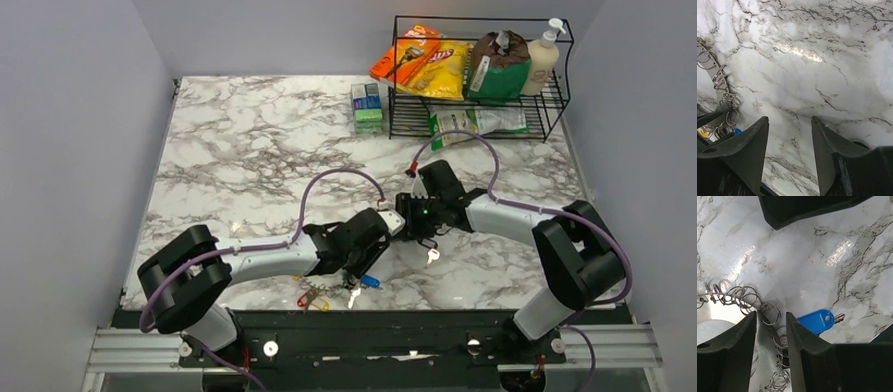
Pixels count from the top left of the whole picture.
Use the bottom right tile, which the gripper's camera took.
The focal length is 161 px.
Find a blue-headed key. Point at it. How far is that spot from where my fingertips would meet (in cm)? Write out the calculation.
Where the fingertips would meet: at (770, 316), depth ≈ 14.9 cm
Blue-headed key: at (819, 320), depth ≈ 16.5 cm
Forward = object depth - fingertip depth = 16.5 - 14.9 = 1.6 cm
Right of the fingertips ≈ 5.0 cm
Down from the fingertips ≈ 0.6 cm
Total distance = √(forward² + right² + down²) = √(1.6² + 5.0² + 0.6²) = 5.3 cm
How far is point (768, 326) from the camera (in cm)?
16.8
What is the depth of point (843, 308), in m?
0.165
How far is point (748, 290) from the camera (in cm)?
16.1
